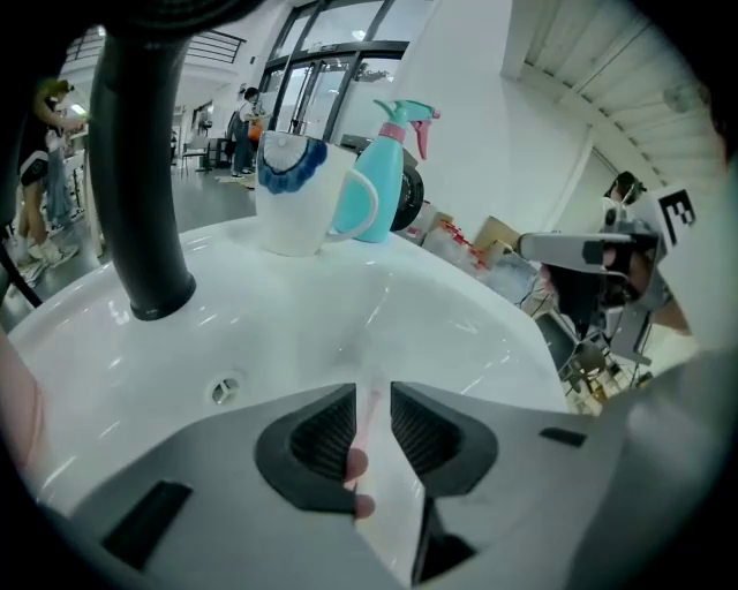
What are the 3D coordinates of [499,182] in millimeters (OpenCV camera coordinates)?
(1376, -1228, 1426)

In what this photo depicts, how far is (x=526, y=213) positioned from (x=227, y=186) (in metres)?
3.764

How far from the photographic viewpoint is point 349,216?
0.672 feet

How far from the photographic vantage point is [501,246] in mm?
1527

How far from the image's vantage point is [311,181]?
0.099 metres

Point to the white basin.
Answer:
(461,312)

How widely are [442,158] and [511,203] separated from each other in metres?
0.915

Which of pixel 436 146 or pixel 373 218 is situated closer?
pixel 373 218

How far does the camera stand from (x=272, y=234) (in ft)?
0.400

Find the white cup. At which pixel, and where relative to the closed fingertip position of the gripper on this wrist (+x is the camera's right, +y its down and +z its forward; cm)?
(291, 190), offset (-6.2, -12.4, -1.1)

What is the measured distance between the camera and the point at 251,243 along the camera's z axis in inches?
5.33

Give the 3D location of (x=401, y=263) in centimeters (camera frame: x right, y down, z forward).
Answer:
(3.7, -4.1, 21.1)

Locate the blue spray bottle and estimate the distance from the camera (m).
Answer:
[386,174], 0.182 m

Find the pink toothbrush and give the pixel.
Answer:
(367,421)

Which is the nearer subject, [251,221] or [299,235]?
[299,235]

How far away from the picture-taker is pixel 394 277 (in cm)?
19.3

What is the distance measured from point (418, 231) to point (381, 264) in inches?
63.41

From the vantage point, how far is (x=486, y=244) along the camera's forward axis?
176.7 centimetres

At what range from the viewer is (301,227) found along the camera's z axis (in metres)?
0.122

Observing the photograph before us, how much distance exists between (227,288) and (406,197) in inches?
46.95
